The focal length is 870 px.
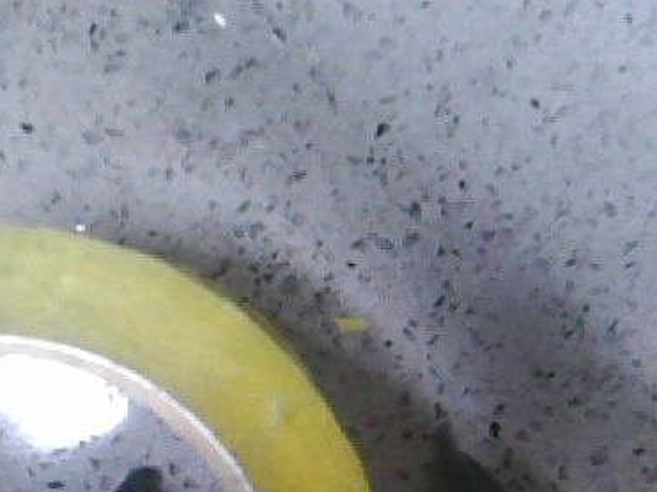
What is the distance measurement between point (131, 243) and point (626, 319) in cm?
9.6

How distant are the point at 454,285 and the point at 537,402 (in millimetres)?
28

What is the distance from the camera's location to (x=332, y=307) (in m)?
0.165

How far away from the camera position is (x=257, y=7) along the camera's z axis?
16.6cm

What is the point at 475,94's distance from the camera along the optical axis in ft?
0.557

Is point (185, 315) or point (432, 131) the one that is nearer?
point (185, 315)

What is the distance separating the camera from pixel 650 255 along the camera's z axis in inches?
6.79

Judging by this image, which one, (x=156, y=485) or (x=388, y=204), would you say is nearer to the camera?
(x=156, y=485)

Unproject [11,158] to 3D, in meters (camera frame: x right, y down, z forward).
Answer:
(-0.059, -0.016, 0.160)

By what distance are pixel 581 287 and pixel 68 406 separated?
0.329 ft

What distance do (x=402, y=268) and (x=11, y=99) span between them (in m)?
0.079

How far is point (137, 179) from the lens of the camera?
0.162 m

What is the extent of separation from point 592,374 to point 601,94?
0.176 feet

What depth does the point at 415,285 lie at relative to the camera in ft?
0.549

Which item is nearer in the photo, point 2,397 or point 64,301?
point 64,301

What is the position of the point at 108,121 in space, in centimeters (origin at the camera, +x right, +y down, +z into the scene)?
(-4.1, -2.3, 16.2)

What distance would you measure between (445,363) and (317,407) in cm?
5.4

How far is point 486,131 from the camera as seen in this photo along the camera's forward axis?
6.69 inches

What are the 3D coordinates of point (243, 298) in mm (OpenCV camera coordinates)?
(-16, 10, 164)

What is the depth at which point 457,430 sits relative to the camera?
16.7cm

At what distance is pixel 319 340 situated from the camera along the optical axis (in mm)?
165
